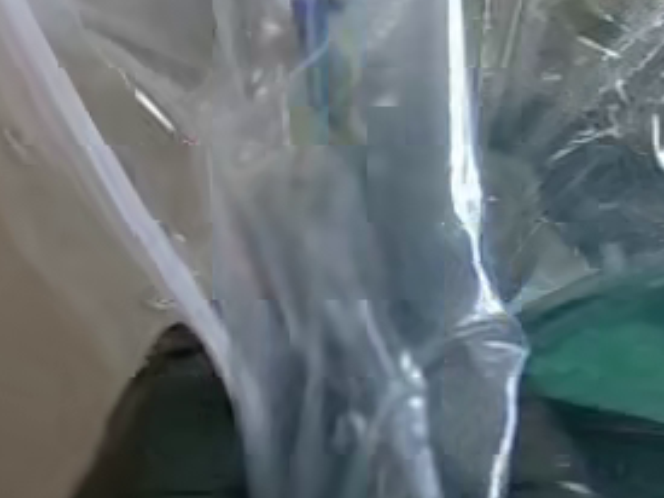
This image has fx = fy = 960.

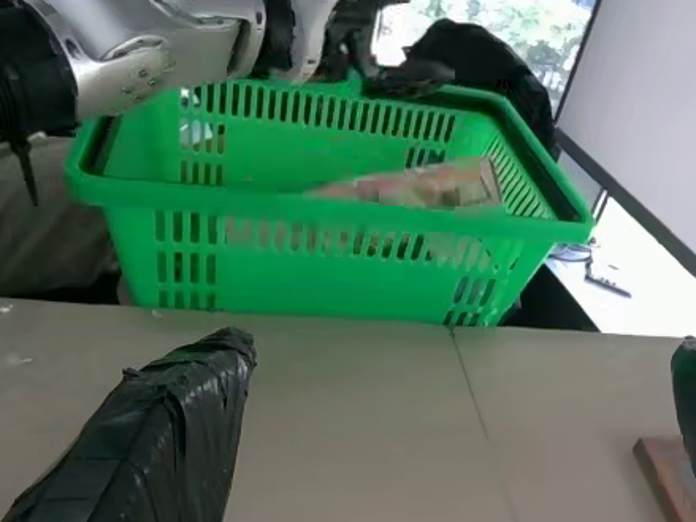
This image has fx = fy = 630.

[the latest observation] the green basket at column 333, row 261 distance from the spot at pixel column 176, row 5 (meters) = 0.232
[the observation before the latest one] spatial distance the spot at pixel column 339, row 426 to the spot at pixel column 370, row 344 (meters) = 0.006
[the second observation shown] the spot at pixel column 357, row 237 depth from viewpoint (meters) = 0.488
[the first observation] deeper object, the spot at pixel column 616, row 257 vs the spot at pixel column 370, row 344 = spot at pixel column 616, row 257
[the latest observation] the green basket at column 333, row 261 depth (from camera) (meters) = 0.494
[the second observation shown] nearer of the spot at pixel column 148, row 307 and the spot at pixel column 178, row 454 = spot at pixel column 178, row 454
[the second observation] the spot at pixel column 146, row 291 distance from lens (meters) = 0.501
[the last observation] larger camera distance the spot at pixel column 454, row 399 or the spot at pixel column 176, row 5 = spot at pixel column 454, row 399
